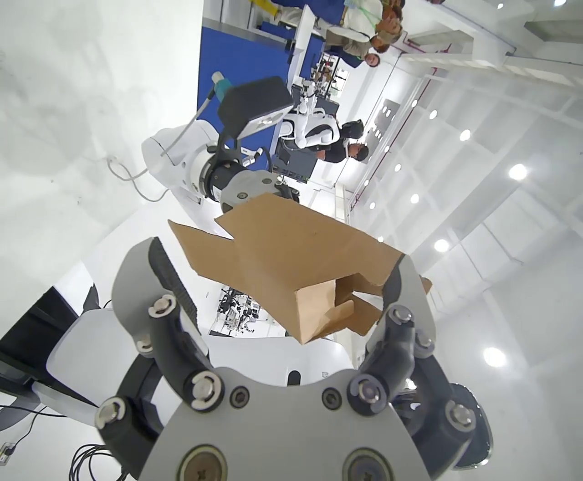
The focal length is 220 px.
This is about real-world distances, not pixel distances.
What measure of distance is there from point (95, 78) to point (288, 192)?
0.296m

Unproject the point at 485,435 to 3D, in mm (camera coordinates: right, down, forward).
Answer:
(377, 355, 358)

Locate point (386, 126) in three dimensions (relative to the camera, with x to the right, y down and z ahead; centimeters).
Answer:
(313.9, -366.0, 652.5)

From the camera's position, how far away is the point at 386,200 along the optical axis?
6658 millimetres

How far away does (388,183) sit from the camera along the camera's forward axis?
22.068ft

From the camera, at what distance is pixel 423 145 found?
19.324 feet

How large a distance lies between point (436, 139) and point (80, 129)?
7.327 m

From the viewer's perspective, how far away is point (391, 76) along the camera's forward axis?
5.847 m

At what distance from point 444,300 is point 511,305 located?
119.6cm

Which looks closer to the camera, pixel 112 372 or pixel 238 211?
pixel 238 211

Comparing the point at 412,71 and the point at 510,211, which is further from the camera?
the point at 412,71

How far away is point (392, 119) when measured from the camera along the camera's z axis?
6.427m

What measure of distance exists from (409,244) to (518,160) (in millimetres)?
2678

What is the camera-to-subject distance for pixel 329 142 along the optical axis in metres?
2.258

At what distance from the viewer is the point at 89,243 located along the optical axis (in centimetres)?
35.1

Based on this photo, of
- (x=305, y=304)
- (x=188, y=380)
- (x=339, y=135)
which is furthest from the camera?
(x=339, y=135)

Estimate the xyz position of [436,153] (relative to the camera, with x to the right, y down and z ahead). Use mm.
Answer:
(3947, -2409, 5458)

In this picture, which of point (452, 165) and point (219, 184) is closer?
point (219, 184)

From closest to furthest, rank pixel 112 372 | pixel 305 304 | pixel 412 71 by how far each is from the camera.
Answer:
pixel 305 304 → pixel 112 372 → pixel 412 71

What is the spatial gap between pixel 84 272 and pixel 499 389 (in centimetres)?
537.2

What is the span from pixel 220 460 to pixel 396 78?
8.206 metres

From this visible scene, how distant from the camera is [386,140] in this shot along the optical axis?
6689mm

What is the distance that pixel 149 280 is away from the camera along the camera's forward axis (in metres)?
0.087
